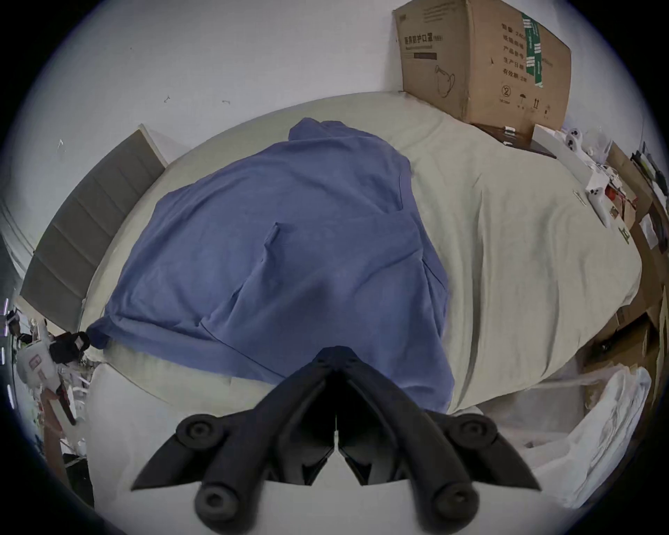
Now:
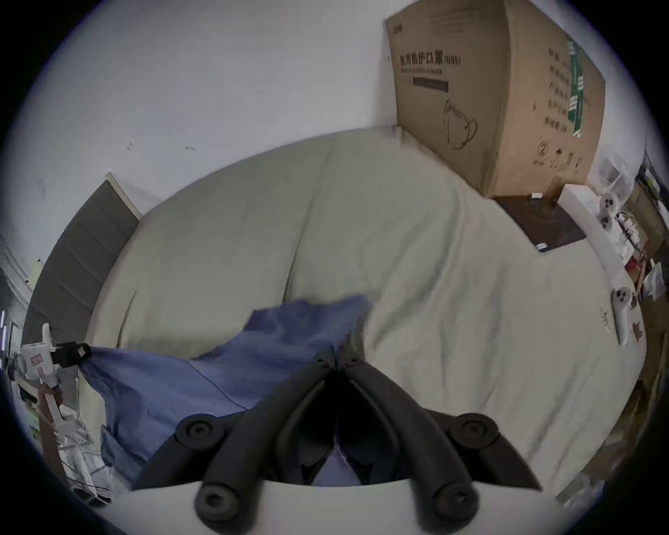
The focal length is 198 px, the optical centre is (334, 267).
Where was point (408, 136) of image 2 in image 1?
[411, 96]
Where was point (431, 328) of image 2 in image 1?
[424, 154]
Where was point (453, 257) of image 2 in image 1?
[436, 135]
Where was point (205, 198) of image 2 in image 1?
[242, 132]
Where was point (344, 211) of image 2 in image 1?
[363, 121]
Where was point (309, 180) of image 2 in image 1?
[335, 112]
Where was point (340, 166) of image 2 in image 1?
[358, 106]
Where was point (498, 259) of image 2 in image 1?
[469, 141]
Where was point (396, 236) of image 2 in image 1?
[398, 128]
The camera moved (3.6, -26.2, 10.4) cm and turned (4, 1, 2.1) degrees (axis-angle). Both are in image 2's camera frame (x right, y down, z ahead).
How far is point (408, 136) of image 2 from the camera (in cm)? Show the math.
Match in image 1: (411, 96)
Lens distortion: too large to triangulate
Estimated depth ≈ 56.8 cm
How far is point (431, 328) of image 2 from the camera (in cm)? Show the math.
Match in image 1: (424, 154)
Lens distortion: too large to triangulate
Estimated depth ≈ 21.0 cm
